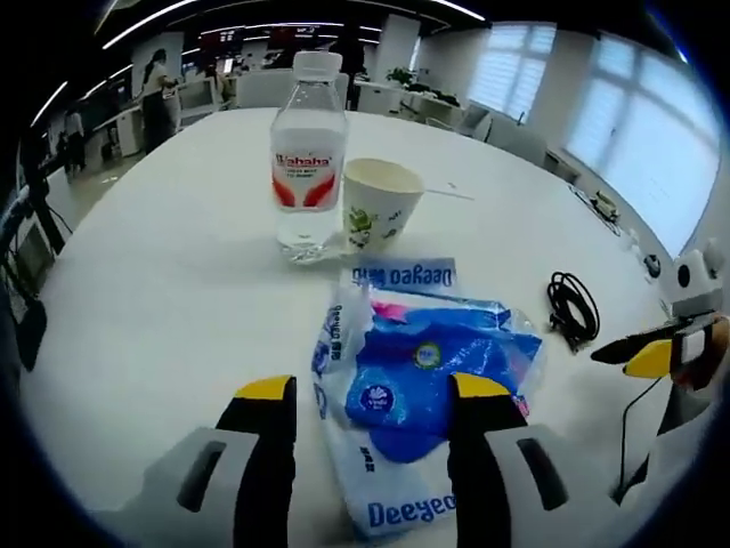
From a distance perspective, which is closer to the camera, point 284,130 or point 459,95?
point 284,130

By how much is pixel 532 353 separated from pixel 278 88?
109.1cm

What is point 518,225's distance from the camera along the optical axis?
1.231 feet

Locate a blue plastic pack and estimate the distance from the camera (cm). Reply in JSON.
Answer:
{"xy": [429, 371], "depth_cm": 14.2}

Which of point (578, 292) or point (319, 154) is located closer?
point (319, 154)

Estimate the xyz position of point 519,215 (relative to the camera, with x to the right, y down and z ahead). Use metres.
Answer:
(0.295, -0.112, 0.409)

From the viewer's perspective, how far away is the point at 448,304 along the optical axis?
0.628 ft

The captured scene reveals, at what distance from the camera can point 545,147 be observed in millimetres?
1123

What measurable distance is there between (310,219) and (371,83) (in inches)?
123.80

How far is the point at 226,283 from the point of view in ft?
0.612

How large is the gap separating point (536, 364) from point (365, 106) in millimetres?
3135

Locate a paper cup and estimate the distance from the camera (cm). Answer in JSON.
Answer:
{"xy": [380, 203], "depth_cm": 18.6}

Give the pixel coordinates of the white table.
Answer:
(148, 285)

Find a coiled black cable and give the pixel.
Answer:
(574, 308)

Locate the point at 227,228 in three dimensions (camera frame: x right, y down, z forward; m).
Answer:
(-0.161, -0.047, 0.231)

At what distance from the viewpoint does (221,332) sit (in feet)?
0.512

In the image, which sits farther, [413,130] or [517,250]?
[413,130]

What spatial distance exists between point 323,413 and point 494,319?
139mm

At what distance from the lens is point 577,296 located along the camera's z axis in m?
0.261

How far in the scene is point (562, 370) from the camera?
18.4 centimetres

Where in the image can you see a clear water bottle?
(308,148)

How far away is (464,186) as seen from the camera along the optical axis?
42.9 cm
